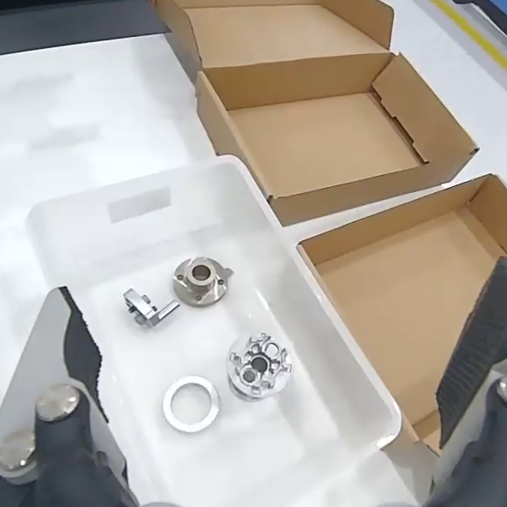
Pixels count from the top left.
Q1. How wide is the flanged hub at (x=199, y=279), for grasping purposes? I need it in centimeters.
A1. About 5.4 centimeters across.

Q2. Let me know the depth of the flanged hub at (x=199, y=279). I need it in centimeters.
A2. It's 42.5 centimeters away.

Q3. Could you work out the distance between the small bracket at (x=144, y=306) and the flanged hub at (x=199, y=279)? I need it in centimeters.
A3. Best guess: 6.1 centimeters.

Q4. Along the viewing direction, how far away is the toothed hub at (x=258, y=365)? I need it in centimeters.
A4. 38.7 centimeters, roughly.

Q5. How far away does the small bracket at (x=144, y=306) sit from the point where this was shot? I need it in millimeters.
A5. Close to 387 millimeters.

